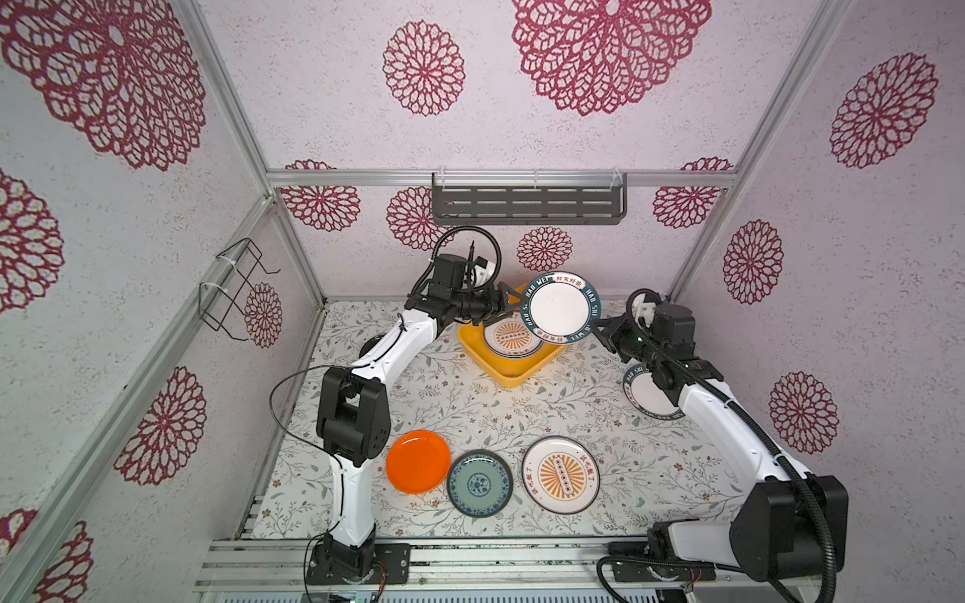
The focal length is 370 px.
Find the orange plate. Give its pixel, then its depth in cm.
(417, 462), 87.5 cm
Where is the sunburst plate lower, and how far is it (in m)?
(559, 474), 0.870 m
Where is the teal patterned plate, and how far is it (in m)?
(480, 482), 0.859 m
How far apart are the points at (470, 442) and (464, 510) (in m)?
0.163
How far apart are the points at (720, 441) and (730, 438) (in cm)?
1.9
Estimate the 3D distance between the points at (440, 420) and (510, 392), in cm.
20.6
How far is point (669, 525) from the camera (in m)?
0.662
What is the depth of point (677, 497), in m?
0.843
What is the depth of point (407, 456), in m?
0.900
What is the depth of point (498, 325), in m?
1.141
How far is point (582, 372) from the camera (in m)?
1.065
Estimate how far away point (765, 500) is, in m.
0.420
